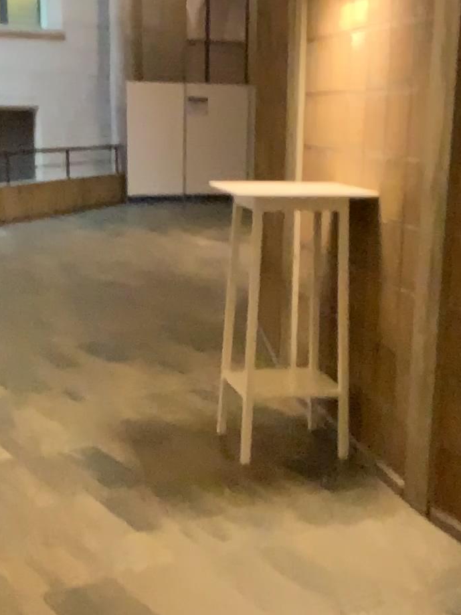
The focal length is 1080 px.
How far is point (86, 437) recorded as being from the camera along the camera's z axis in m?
4.92

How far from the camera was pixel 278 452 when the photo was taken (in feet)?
15.6

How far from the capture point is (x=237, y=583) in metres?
3.44

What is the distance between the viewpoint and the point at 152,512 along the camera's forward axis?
4046mm

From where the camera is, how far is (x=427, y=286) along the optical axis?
13.0ft

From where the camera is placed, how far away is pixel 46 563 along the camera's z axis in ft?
11.7

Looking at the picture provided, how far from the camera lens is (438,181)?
388 centimetres

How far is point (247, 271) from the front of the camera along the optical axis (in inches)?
184

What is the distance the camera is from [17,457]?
4638 mm
